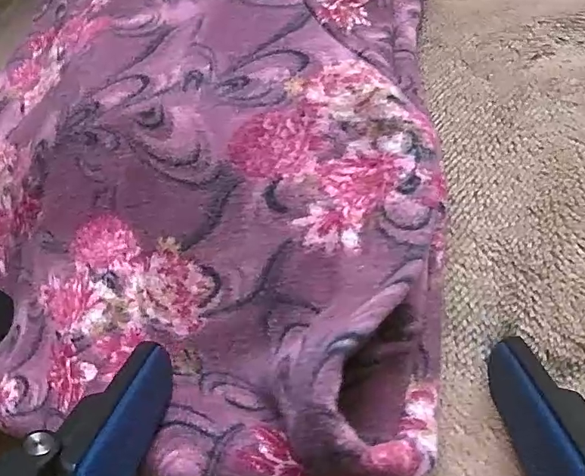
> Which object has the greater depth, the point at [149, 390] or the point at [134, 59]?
The point at [134, 59].
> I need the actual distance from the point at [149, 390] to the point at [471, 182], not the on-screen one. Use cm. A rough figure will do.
9 cm.
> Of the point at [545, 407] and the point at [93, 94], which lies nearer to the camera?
The point at [545, 407].
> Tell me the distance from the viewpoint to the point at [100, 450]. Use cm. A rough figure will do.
7 cm.
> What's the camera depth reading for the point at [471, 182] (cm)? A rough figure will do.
11 cm.
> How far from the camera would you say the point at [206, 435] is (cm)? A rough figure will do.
10 cm.
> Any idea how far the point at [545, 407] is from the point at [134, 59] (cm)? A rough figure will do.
15 cm.
